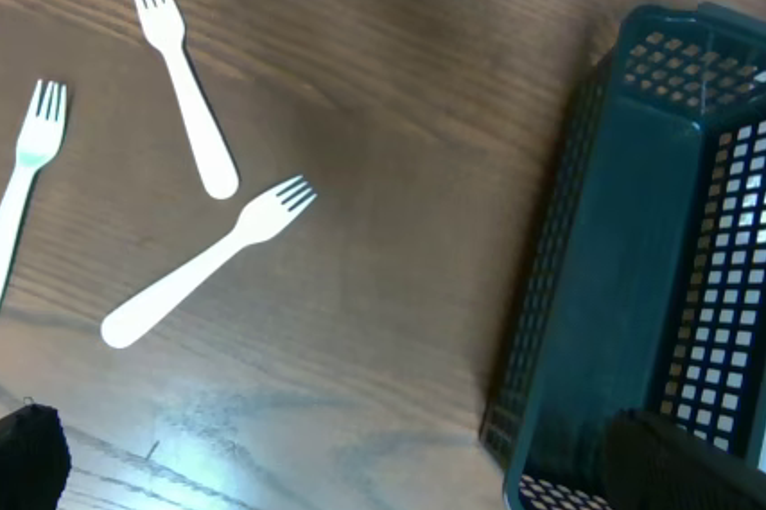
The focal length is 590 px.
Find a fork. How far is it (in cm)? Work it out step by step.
Location: (278, 205)
Opposite edges: (103, 338), (309, 183)
Span in pixels = sqrt((309 - 103)^2 + (338 - 183)^2) = 258 px
True span: about 16.4 cm
Distance = focal length * true span / span in pixels = 590 * 16.4 / 258 = 37.5 cm
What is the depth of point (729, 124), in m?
0.39
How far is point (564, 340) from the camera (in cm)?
38.8
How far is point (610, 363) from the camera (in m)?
0.39
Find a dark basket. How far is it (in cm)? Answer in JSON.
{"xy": [657, 297], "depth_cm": 39.7}
